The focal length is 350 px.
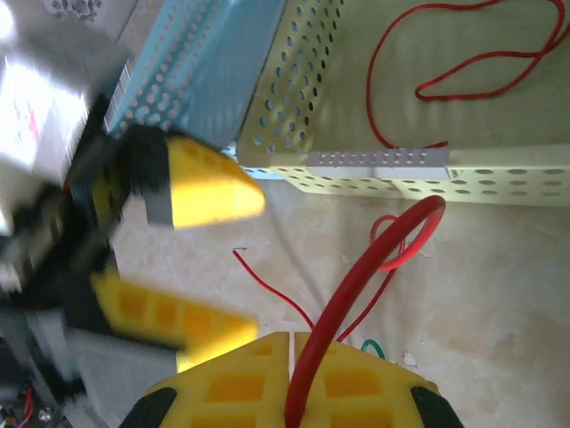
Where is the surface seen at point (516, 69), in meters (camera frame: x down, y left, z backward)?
(-0.103, -0.160, -0.241)

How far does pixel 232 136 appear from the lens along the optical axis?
0.25 meters

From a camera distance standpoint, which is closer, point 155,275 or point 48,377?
point 48,377

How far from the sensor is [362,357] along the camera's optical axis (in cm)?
7.5

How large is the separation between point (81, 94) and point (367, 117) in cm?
23.7

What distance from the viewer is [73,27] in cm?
11.2

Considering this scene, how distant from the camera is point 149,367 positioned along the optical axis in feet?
0.37

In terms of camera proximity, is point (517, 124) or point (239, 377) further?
point (517, 124)

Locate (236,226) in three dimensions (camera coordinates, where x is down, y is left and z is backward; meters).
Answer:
(0.008, 0.047, -0.341)

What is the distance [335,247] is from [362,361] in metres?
0.20

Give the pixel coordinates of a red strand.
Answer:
[353, 276]

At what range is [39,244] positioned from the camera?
0.13 meters

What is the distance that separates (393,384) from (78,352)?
0.310ft

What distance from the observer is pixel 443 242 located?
23.3 cm

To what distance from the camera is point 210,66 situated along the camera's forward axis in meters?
0.46

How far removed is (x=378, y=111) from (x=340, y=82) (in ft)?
0.18

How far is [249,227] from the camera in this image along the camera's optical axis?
331 mm

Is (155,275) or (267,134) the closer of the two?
(267,134)
